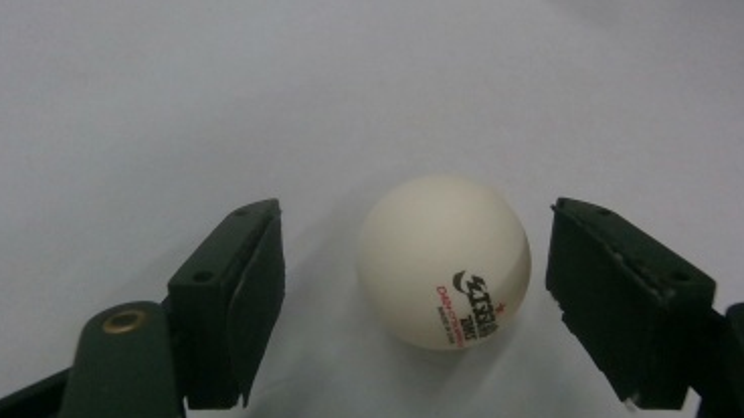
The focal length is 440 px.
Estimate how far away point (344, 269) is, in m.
0.12
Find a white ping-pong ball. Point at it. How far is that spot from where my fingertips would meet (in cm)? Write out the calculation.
Where the fingertips would meet: pixel (409, 231), depth: about 11.4 cm
White ping-pong ball: pixel (443, 261), depth: about 7.4 cm
Forward = object depth - fingertip depth = 7.4 - 11.4 = -4.0 cm
Right of the fingertips: about 0.2 cm
Down from the fingertips: about 0.3 cm
Straight-line distance = sqrt(forward^2 + right^2 + down^2) = sqrt((-4.0)^2 + 0.2^2 + 0.3^2) = 4.0 cm
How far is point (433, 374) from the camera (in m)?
0.11
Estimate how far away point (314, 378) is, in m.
0.11
